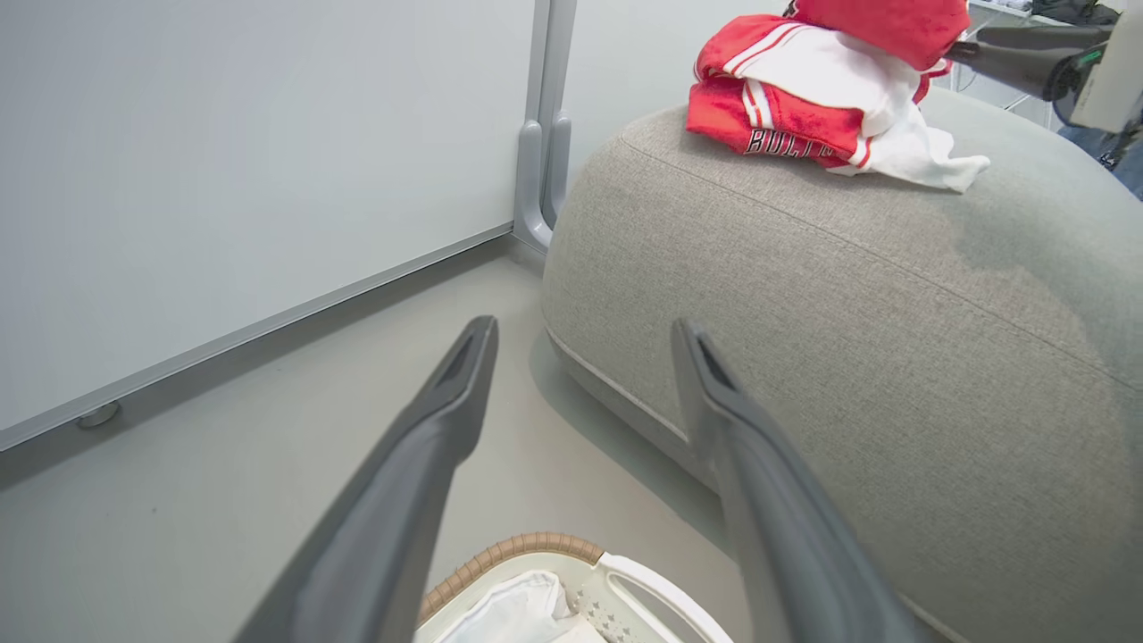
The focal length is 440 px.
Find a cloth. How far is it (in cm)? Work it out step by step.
Pixel: (804, 92)
Endpoints: (830, 170), (857, 38)
Apparent size = √((857 − 830)² + (170 − 38)²) = 135 px
Actual size ≈ 9.7 cm
Distance = focal length × actual size ÷ apparent size = 440 × 9.7 ÷ 135 = 31.6 cm
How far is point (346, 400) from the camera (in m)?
0.492
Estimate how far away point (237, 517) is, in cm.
37.8
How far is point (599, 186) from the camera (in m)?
0.378
